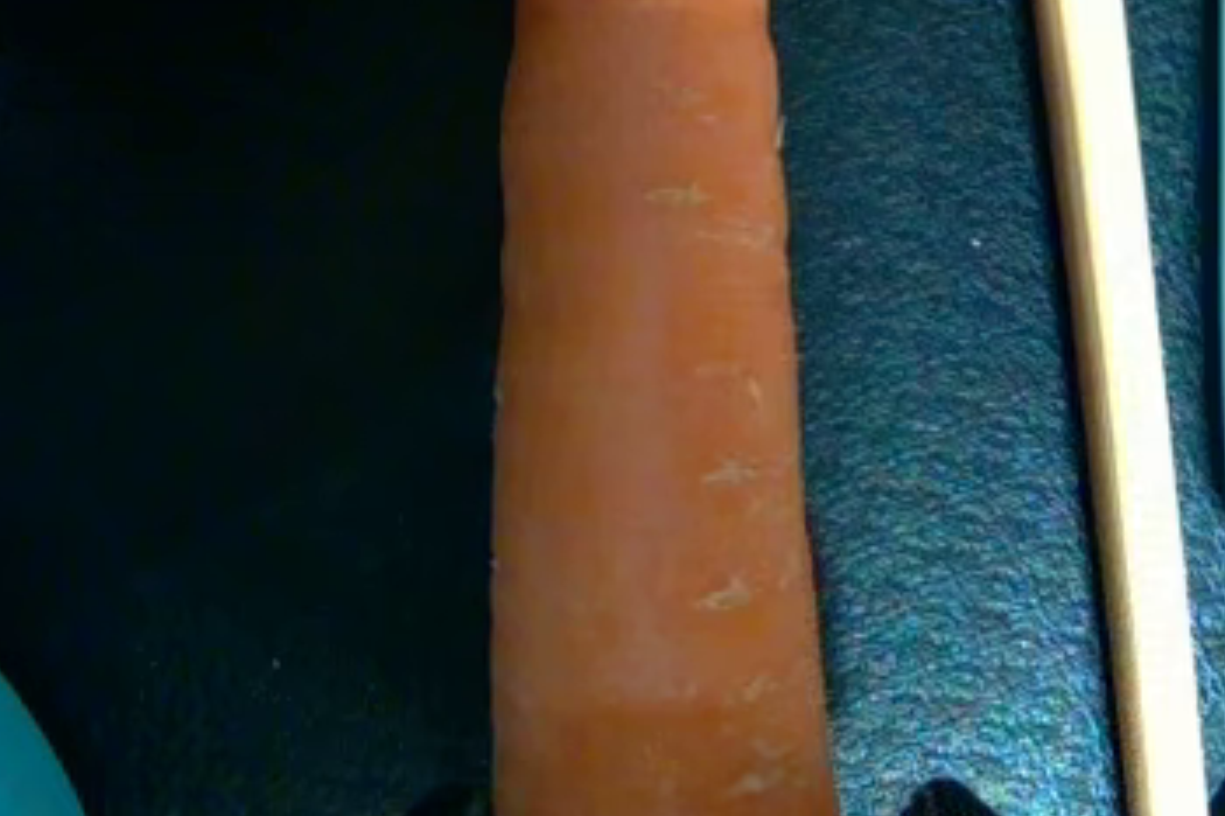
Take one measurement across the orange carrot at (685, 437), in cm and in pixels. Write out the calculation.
Physical size ~ 2.2 cm
Edge pixels: (495, 455), (798, 428)
Size in pixels = sqrt((798 - 495)**2 + (455 - 428)**2) = 304 px
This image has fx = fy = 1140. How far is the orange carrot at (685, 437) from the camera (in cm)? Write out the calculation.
Depth = focal length * physical size / size in pixels = 1140 * 2.2 / 304 = 8.2 cm
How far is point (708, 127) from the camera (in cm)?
8.2
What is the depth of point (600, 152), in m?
0.081
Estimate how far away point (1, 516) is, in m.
0.098
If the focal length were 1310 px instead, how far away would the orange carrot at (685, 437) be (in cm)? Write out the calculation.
Depth = focal length * physical size / size in pixels = 1310 * 2.2 / 304 = 9.5 cm
